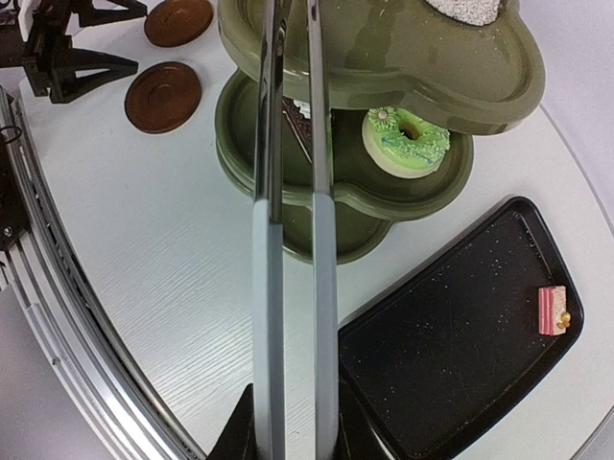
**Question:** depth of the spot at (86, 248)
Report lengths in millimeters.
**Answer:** Roughly 369 mm

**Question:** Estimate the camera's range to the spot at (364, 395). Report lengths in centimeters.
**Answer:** Roughly 35.5 cm

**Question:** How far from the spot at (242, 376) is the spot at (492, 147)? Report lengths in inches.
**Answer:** Roughly 17.7 in

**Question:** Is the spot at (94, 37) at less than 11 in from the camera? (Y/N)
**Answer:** N

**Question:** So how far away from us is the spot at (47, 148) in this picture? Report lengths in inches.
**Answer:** Roughly 15.2 in

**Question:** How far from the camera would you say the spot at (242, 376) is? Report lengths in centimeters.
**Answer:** Roughly 35.6 cm

